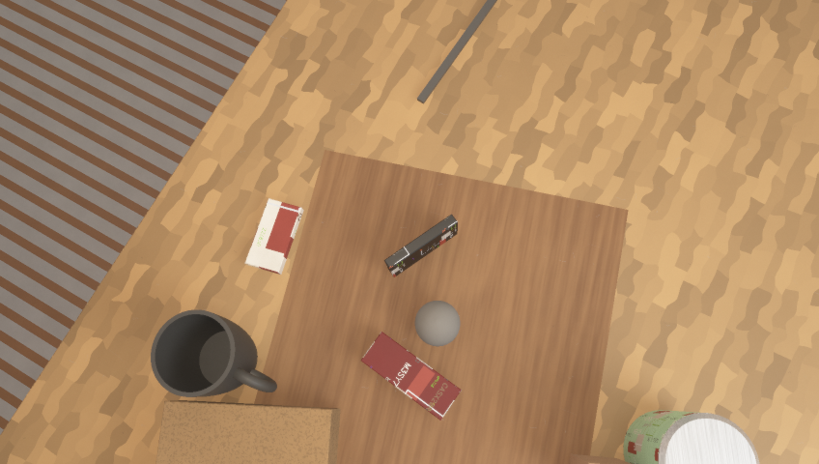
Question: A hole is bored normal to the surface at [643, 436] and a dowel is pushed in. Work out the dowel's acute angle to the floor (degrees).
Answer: ~0°

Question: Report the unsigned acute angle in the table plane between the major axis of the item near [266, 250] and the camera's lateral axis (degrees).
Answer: ~73°

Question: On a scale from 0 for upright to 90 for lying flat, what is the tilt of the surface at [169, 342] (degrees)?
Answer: ~1°

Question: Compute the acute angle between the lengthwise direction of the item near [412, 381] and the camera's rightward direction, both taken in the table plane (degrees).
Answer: ~36°

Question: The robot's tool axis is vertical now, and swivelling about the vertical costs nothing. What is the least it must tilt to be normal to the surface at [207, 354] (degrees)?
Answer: ~0°

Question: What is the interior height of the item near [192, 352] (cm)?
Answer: ~8 centimetres

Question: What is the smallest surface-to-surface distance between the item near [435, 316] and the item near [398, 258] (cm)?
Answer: ~4 centimetres

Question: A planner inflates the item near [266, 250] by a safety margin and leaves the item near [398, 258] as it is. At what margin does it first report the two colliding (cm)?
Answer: ~10 centimetres

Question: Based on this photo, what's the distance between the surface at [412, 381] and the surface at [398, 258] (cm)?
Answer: ~11 centimetres

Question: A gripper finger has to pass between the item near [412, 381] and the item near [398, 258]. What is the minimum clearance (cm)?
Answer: ~6 centimetres

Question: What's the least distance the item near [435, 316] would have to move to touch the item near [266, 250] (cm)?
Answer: ~15 centimetres

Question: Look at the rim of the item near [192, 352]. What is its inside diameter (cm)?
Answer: ~7 centimetres

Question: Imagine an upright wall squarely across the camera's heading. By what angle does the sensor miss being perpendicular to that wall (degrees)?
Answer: ~15°

